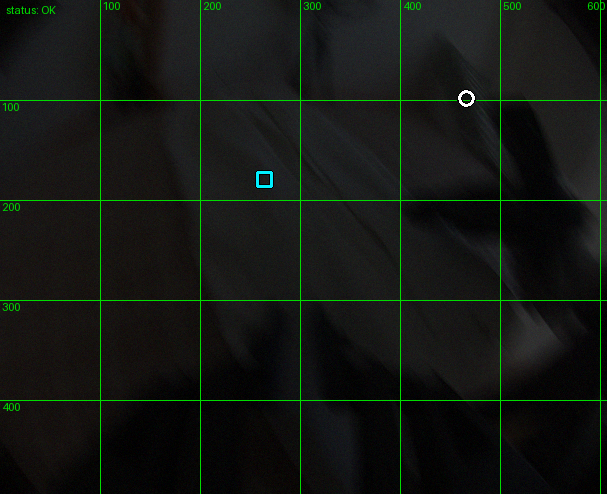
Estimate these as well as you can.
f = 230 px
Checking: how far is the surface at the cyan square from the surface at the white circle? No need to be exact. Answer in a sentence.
Measured point to point, the surface at the cyan square and the surface at the white circle are 35 inches apart.
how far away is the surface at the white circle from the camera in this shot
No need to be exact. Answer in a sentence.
The distance from the camera to the surface at the white circle is 21 inches.
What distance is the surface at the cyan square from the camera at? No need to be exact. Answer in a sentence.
The distance between the lens and the surface at the cyan square is 7 inches.
